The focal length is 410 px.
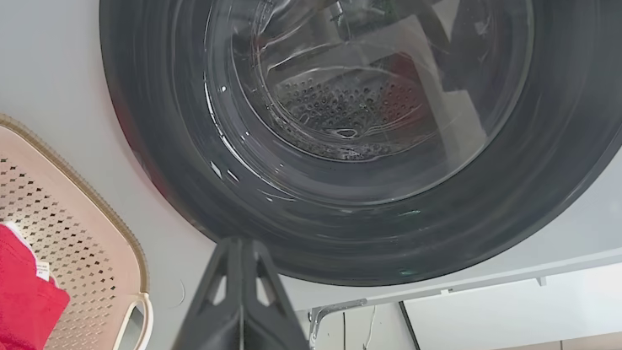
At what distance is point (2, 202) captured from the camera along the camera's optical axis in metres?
0.414

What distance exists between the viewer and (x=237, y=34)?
411 millimetres

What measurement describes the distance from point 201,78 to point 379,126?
19.0 cm

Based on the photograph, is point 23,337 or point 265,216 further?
point 265,216

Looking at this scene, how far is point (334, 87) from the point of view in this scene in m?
0.436

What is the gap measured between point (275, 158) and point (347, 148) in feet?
0.263

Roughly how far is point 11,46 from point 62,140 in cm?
11.2

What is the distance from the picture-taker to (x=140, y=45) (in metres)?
0.357

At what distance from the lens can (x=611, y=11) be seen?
1.072ft

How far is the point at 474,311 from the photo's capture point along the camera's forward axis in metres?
3.408

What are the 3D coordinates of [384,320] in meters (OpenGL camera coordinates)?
(0.470, -0.946, -2.771)

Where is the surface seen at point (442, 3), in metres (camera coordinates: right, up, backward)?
(0.113, 0.149, -0.383)

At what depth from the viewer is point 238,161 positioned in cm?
42.8

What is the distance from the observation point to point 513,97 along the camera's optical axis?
0.395 m

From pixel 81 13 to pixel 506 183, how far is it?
0.429m

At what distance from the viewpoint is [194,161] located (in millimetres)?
406

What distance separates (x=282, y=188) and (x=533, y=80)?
24.6cm

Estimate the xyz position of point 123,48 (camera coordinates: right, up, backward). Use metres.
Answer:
(-0.169, 0.115, -0.357)

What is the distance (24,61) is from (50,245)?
0.212 metres

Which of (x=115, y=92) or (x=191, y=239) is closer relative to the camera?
(x=115, y=92)

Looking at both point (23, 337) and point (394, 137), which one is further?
point (394, 137)
